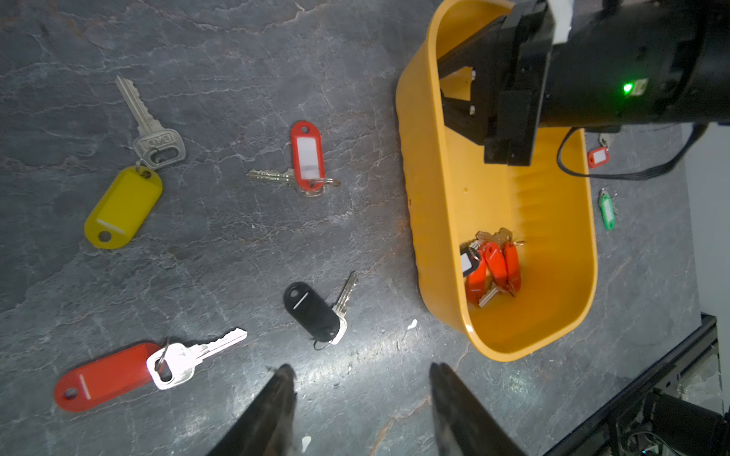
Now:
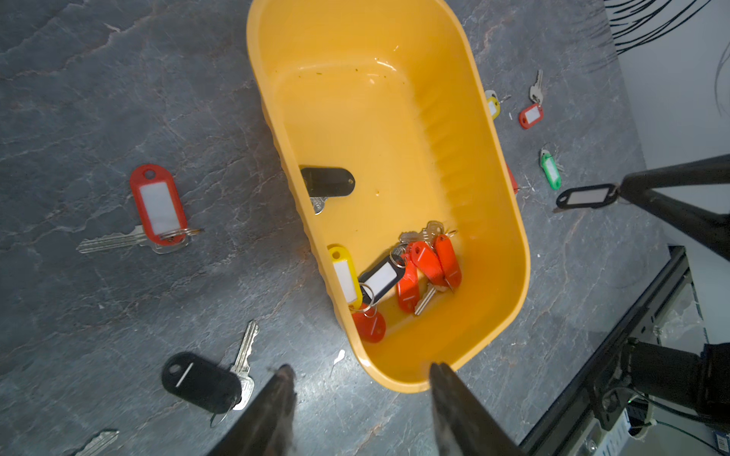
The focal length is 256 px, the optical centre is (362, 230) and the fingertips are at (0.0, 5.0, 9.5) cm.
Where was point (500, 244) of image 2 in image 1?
[569, 262]
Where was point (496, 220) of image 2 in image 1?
[568, 238]
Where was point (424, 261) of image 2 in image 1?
[494, 261]
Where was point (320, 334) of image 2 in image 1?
[401, 300]
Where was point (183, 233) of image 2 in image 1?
[323, 182]
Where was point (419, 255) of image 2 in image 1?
[491, 255]
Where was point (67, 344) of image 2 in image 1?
[226, 249]
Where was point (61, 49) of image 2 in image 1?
[264, 16]
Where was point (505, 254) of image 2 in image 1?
[573, 272]
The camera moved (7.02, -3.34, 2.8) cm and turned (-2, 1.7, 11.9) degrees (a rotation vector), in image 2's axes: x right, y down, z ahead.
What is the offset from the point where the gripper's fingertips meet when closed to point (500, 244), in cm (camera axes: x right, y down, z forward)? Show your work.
In image 1: (569, 262)
Lens distortion: small
Without the rotation = (569, 262) rotated by (2, -1.7, -11.9) degrees = (558, 211)
Shift in x = 558 − 500 = 58 px
Pixels from centre = 558 − 362 = 196 px
Depth = (focal length × move right − pixels from centre × move ahead) / shift = (256 × 7.02 − 196 × 2.8) / 58 = (1797.12 − 548.8) / 58 = 1248.32 / 58 = 21.5 cm
Right of the camera = (x − centre x) × depth / focal length = (500 − 362) × 21.5 / 256 = 11.6 cm
Down from the camera = (y − centre y) × depth / focal length = (244 − 230) × 21.5 / 256 = 1.2 cm
Offset = (right, down, depth) − fingertips = (11.6, 1.2, 21.5) − (0.0, 5.0, 9.5) = (11.6, -3.8, 12.0) cm
Would closing now pinch that exact spot? no
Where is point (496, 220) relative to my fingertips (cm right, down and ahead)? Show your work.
In image 1: (568, 238)
Lens distortion: small
Without the rotation = (568, 238) rotated by (2, -1.7, -11.9) degrees = (553, 188)
Shift in x = 553 − 496 = 57 px
Pixels from centre = 553 − 362 = 191 px
Depth = (focal length × move right − pixels from centre × move ahead) / shift = (256 × 7.02 − 191 × 2.8) / 57 = (1797.12 − 534.8) / 57 = 1262.32 / 57 = 22.1 cm
Right of the camera = (x − centre x) × depth / focal length = (496 − 362) × 22.1 / 256 = 11.6 cm
Down from the camera = (y − centre y) × depth / focal length = (220 − 230) × 22.1 / 256 = -0.9 cm
Offset = (right, down, depth) − fingertips = (11.6, -0.9, 22.1) − (0.0, 5.0, 9.5) = (11.6, -5.9, 12.6) cm
Would closing now pinch that exact spot? no
